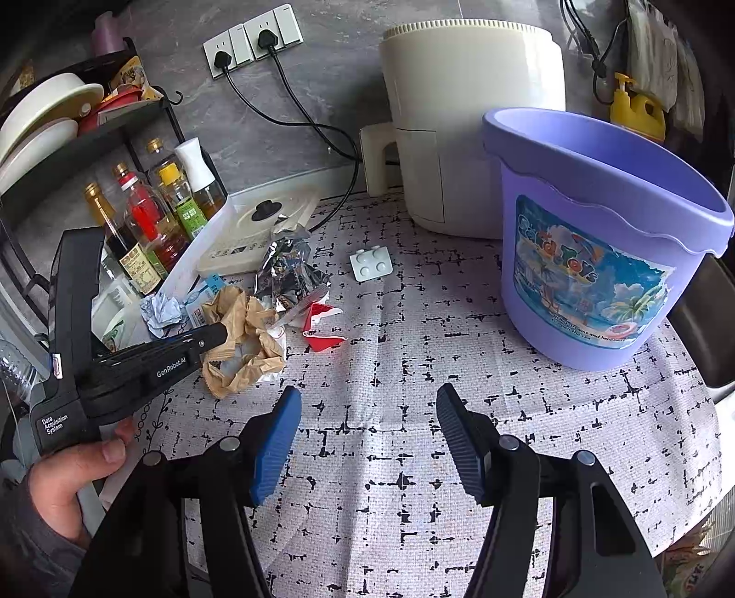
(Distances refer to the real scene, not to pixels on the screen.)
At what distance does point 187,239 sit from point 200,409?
34.2cm

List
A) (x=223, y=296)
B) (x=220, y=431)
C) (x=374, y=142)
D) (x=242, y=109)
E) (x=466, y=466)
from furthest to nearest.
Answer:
(x=242, y=109) → (x=374, y=142) → (x=223, y=296) → (x=220, y=431) → (x=466, y=466)

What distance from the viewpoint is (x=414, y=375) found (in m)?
0.219

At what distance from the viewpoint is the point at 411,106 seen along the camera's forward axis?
221 millimetres

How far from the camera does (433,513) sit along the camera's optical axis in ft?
0.475

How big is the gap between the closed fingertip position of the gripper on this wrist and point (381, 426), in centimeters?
8.0

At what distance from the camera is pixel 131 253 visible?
0.352 metres

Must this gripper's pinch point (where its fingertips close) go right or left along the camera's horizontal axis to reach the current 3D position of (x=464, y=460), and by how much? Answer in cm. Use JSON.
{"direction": "right", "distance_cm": 2.7}

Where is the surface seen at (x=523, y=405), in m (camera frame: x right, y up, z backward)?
(0.115, -0.066, -0.178)

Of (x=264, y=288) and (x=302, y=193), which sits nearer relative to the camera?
(x=264, y=288)

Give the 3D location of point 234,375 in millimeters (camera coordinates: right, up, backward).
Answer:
(-115, -52, -222)

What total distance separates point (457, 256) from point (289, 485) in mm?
280

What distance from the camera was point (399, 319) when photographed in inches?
10.19

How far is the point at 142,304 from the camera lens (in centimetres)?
29.7

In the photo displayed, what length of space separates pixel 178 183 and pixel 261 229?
8.02 inches

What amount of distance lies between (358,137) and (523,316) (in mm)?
412

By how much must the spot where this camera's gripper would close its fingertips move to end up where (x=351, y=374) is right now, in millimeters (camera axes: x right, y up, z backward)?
(-14, -12, -98)

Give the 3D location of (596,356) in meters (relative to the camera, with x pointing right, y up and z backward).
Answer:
(0.164, -0.029, -0.151)

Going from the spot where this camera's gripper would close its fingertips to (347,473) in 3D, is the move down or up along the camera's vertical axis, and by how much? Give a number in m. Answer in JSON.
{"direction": "down", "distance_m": 0.074}

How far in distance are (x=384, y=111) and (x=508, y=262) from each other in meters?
0.366

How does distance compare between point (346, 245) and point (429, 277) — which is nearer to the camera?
point (429, 277)

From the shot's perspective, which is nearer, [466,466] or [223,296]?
[466,466]

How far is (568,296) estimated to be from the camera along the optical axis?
137 mm

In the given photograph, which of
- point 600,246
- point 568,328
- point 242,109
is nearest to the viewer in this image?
point 600,246

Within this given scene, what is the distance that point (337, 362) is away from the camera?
243 millimetres

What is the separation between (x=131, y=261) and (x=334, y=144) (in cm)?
41.7

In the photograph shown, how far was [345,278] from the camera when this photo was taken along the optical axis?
1.038 feet
